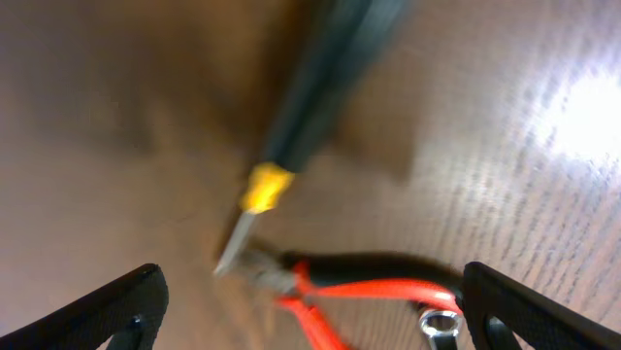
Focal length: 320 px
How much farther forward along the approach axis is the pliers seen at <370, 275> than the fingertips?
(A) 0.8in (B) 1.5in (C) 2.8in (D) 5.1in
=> (B)
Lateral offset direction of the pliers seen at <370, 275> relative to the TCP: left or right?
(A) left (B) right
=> (B)
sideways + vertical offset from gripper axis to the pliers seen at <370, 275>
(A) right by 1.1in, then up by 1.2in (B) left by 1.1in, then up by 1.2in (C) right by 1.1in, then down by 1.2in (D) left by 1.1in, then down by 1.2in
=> (C)
